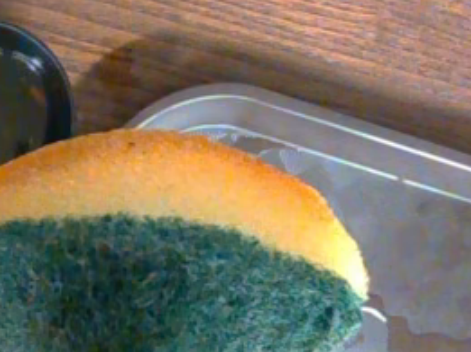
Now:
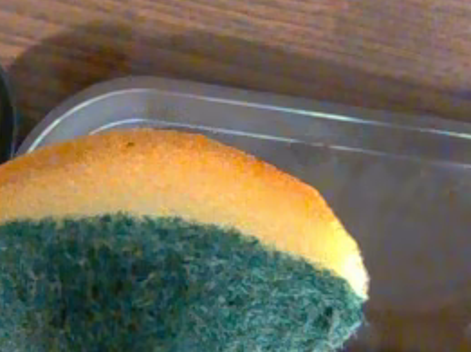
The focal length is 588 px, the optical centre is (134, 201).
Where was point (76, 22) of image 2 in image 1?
[122, 24]
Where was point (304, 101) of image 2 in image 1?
[344, 109]
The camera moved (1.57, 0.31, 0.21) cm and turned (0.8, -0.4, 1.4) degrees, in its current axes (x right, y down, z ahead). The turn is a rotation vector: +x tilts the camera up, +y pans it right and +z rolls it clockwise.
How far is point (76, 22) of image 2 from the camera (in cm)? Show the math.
Match in image 1: (122, 24)
Lens distortion: small
Corrected for the turn = (122, 24) rotated by (-0.8, 0.4, -1.4) degrees = (122, 33)
Shift in x = 122 − 76 = 46 px
Pixels from centre = 122 − 134 = -12 px
Depth = (focal length × move right − pixels from centre × move ahead) / shift = (588 × 1.57 − (-12) × 0.21) / 46 = (923.16 − (-2.52)) / 46 = 925.68 / 46 = 20.1 cm
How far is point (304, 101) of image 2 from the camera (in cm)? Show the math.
Match in image 1: (344, 109)
Lens distortion: small
Corrected for the turn = (344, 109) rotated by (-0.8, 0.4, -1.4) degrees = (346, 112)
Shift in x = 346 − 304 = 42 px
Pixels from centre = 346 − 134 = 212 px
Depth = (focal length × move right − pixels from centre × move ahead) / shift = (588 × 1.57 − 212 × 0.21) / 42 = (923.16 − 44.52) / 42 = 878.64 / 42 = 20.9 cm
